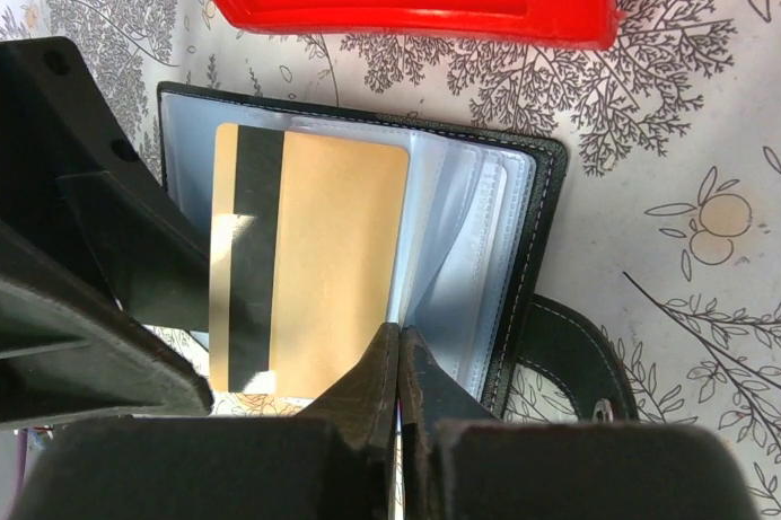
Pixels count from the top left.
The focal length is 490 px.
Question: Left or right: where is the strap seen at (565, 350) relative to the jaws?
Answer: right

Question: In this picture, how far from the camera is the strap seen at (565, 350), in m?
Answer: 0.131

